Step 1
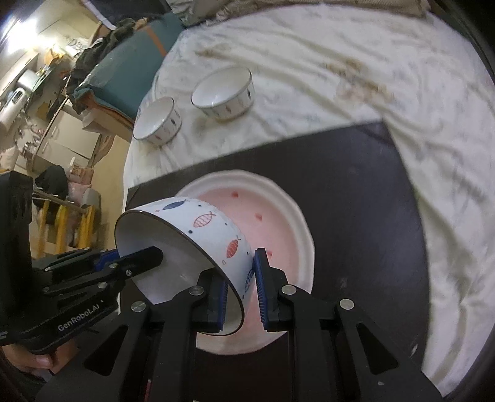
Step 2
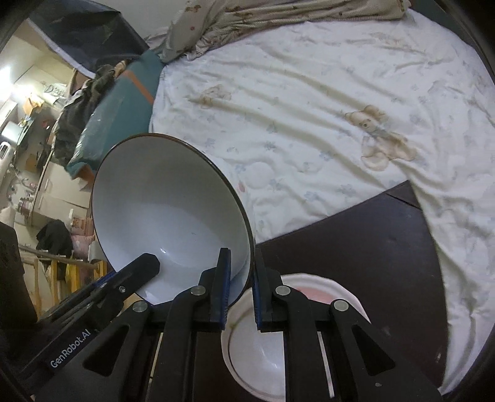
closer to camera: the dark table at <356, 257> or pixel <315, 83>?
the dark table at <356, 257>

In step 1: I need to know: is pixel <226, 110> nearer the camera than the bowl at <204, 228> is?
no

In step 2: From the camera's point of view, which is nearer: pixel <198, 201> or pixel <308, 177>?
pixel <198, 201>

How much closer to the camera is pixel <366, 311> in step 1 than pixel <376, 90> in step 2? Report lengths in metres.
0.100 m

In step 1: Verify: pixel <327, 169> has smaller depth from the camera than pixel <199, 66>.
yes

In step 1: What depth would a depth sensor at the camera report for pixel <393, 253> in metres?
0.149 m

